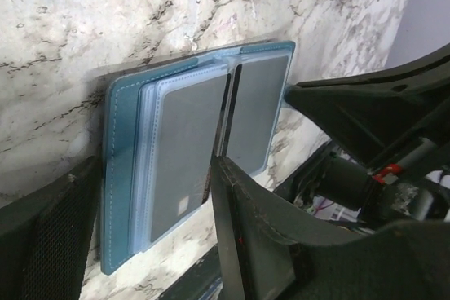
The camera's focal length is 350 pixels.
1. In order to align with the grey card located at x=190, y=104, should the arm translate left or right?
right
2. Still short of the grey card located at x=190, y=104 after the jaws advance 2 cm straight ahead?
Yes.
